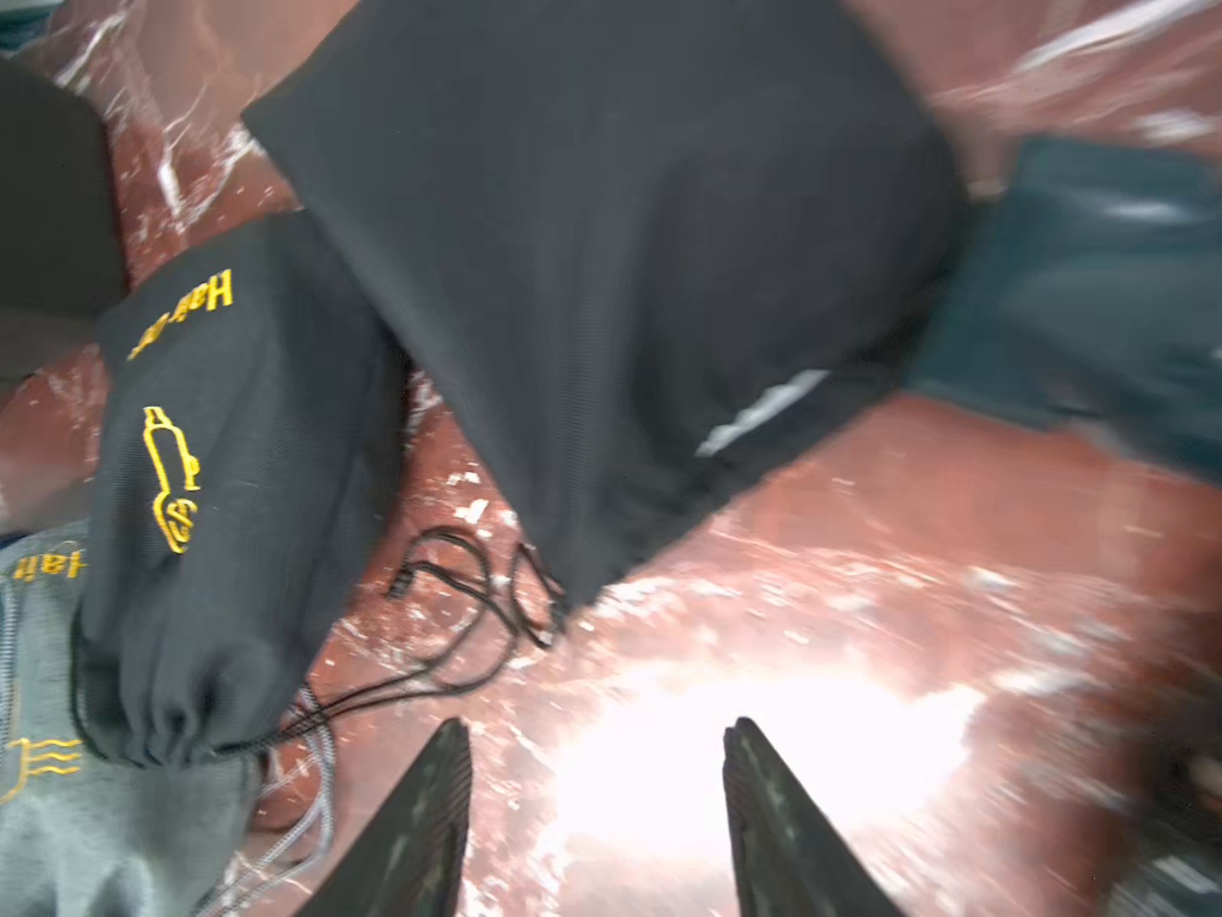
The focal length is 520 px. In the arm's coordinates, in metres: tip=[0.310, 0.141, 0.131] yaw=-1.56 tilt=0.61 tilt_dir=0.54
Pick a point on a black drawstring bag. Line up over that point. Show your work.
Black drawstring bag: at (252, 447)
Going straight down, the gripper lands at: (695, 604)
Offset right in the picture ≈ -0.149 m
Offset up in the picture ≈ 0.056 m
Picture right, in the arm's axes = (cos(yaw), sin(yaw)) = (cos(-1.56), sin(-1.56)) = (0.011, -1.000)
Picture up, in the arm's axes = (-sin(yaw), cos(yaw)) = (1.000, 0.011)
Move = offset right × picture right + offset up × picture up = -0.149 × (0.011, -1.000) + 0.056 × (1.000, 0.011) = (0.054, 0.150) m
Target = tip + move = (0.310, 0.141) + (0.054, 0.150) = (0.364, 0.291) m
Distance to move = √(0.054² + 0.150²) = 0.159 m
Already lined up (within 0.02 m)? 0.159 ≥ 0.02, so no
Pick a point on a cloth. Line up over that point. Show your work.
Cloth: at (59, 832)
Going straight down, the gripper lands at: (695, 604)
Offset right in the picture ≈ -0.255 m
Offset up in the picture ≈ -0.094 m
Picture right, in the arm's axes = (cos(yaw), sin(yaw)) = (cos(-1.56), sin(-1.56)) = (0.011, -1.000)
Picture up, in the arm's axes = (-sin(yaw), cos(yaw)) = (1.000, 0.011)
Move = offset right × picture right + offset up × picture up = -0.255 × (0.011, -1.000) + (-0.094) × (1.000, 0.011) = (-0.097, 0.254) m
Target = tip + move = (0.310, 0.141) + (-0.097, 0.254) = (0.213, 0.395) m
Distance to move = √((-0.097)² + 0.254²) = 0.272 m
Already lined up (within 0.02 m)? 0.272 ≥ 0.02, so no
